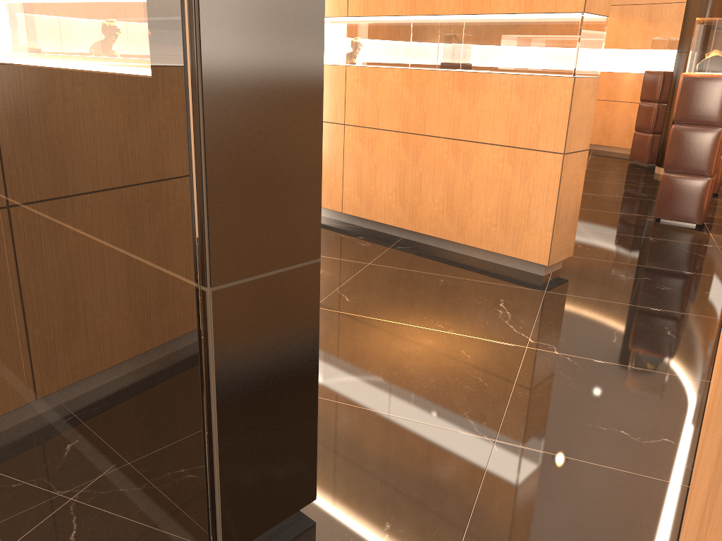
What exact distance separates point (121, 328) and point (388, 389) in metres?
1.79

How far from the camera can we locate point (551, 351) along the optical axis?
3.50m

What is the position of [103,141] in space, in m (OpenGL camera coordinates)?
(-0.53, 0.27, -1.30)

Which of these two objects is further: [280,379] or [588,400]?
[588,400]

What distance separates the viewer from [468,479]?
2.40 metres

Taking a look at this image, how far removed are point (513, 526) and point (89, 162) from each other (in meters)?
1.78

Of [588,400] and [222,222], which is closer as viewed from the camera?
[222,222]

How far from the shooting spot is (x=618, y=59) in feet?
37.7

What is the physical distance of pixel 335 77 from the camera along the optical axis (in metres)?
5.68

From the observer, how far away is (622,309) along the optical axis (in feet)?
13.6

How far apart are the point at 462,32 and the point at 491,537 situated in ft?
12.4

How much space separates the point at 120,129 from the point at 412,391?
2.05m

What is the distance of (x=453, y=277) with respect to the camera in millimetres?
4644

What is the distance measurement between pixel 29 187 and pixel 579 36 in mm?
3865

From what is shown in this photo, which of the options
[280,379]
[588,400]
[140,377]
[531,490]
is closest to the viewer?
[140,377]

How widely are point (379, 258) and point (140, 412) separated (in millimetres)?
3563

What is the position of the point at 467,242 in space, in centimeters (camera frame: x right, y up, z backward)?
(86, 23, -509)

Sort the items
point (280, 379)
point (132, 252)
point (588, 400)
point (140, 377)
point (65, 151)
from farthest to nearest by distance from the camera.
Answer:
point (588, 400) > point (280, 379) > point (140, 377) > point (132, 252) > point (65, 151)

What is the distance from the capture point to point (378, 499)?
2.27 m

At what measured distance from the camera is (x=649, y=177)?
931 centimetres

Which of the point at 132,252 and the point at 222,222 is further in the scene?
the point at 222,222

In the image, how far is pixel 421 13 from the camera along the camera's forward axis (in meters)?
4.93

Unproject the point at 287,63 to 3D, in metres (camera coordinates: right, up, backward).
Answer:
(-0.19, 0.54, -1.62)
